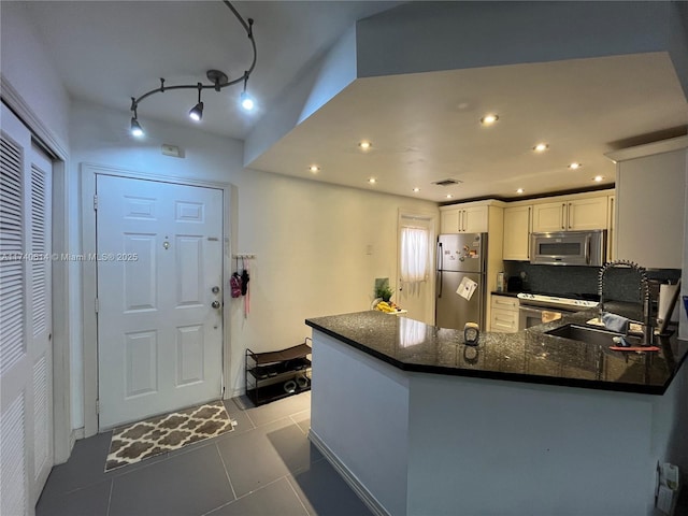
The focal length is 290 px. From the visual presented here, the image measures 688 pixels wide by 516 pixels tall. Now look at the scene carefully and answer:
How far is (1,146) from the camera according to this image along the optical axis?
122 centimetres

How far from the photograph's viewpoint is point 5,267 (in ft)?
4.11

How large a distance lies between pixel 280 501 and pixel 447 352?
1301mm

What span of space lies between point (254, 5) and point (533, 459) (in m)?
2.33

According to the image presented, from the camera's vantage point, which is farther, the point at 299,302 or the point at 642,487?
the point at 299,302

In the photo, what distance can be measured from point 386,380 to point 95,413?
7.69 ft

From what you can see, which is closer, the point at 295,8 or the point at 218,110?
the point at 295,8

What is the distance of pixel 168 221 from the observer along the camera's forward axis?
98.3 inches

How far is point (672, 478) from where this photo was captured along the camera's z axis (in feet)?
4.13

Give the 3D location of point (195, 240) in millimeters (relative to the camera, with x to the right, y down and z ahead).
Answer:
(-1339, -160, 2623)

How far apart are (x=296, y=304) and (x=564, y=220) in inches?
136

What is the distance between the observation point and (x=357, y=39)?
1.37m

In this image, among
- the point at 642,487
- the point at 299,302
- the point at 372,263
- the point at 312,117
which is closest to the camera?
the point at 642,487

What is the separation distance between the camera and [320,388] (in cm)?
205

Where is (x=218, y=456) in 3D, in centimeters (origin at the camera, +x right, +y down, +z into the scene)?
(-88, 139, 204)

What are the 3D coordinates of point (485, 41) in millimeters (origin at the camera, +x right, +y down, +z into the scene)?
(613, -939, 1265)

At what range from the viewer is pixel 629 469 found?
1.13 meters

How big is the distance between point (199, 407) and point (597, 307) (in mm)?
3797

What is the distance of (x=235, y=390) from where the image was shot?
288 cm

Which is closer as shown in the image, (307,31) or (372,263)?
(307,31)

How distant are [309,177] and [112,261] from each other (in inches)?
77.2

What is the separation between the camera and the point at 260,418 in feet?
8.21

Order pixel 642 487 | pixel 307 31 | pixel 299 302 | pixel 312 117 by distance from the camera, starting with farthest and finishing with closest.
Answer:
pixel 299 302, pixel 312 117, pixel 307 31, pixel 642 487
